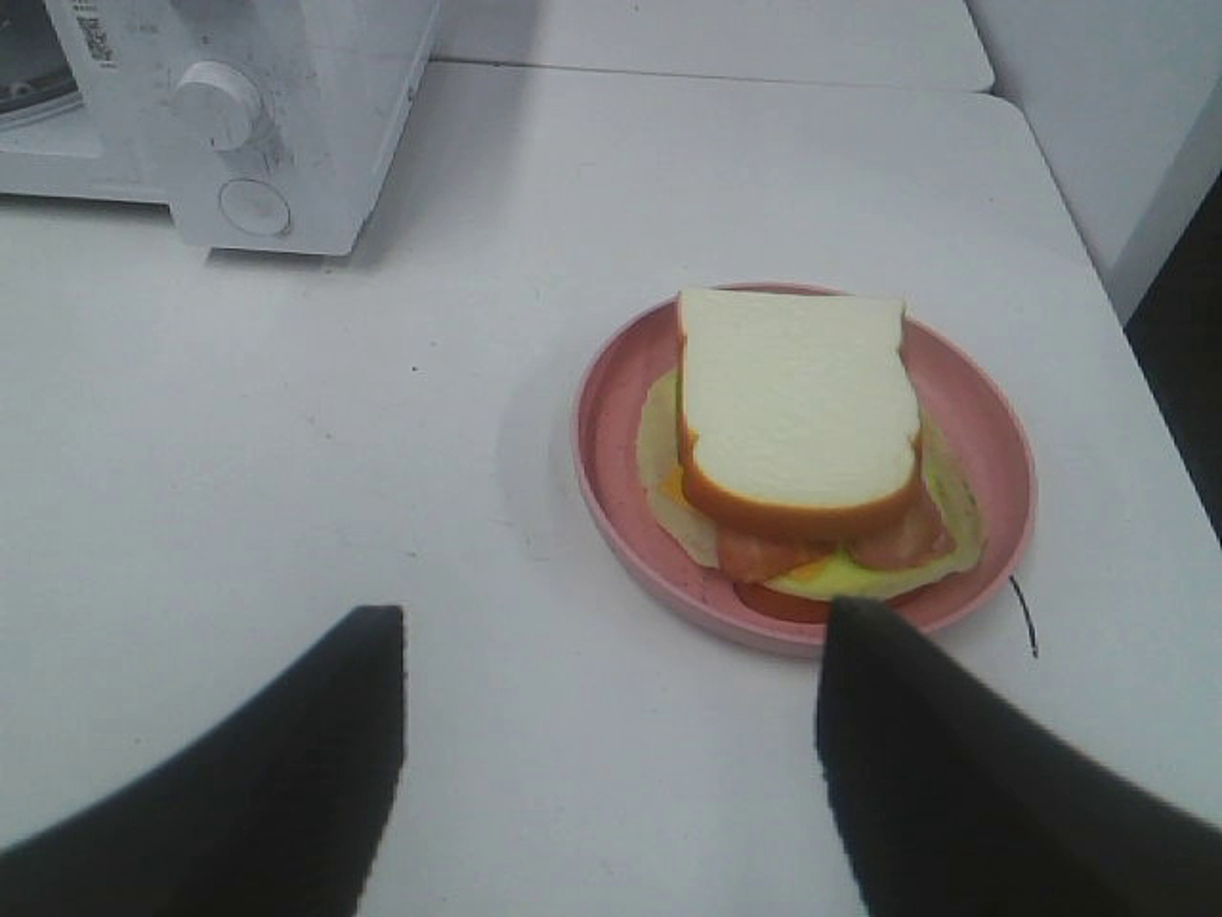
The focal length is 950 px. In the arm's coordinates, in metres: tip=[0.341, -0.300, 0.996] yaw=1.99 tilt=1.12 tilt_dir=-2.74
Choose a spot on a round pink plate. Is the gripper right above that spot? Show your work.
Round pink plate: at (615, 409)
Where the gripper would land: below the picture
Gap right in the picture ≈ 0.018 m
Gap up in the picture ≈ 0.254 m
Picture right, in the arm's axes = (cos(yaw), sin(yaw)) = (cos(1.99), sin(1.99)) = (-0.407, 0.913)
Picture up, in the arm's axes = (-sin(yaw), cos(yaw)) = (-0.913, -0.407)
Move = gap right * picture right + gap up * picture up = 0.018 * (-0.407, 0.913) + 0.254 * (-0.913, -0.407) = (-0.239, -0.087) m
Target = tip + move = (0.341, -0.300) + (-0.239, -0.087) = (0.102, -0.387) m
Length of the move = sqrt((-0.239)^2 + (-0.087)^2) = 0.254 m
Lined up (within 0.02 m)? 0.254 >= 0.02, so no
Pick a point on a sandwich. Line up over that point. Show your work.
Sandwich: at (797, 426)
Where the gripper would land: below the picture
Gap right in the picture ≈ 0.091 m
Gap up in the picture ≈ 0.212 m
Picture right, in the arm's axes = (cos(yaw), sin(yaw)) = (cos(1.99), sin(1.99)) = (-0.407, 0.913)
Picture up, in the arm's axes = (-sin(yaw), cos(yaw)) = (-0.913, -0.407)
Move = gap right * picture right + gap up * picture up = 0.091 * (-0.407, 0.913) + 0.212 * (-0.913, -0.407) = (-0.231, -0.003) m
Target = tip + move = (0.341, -0.300) + (-0.231, -0.003) = (0.110, -0.303) m
Length of the move = sqrt((-0.231)^2 + (-0.003)^2) = 0.231 m
Lined up before moving (within 0.02 m)? 0.231 >= 0.02, so no
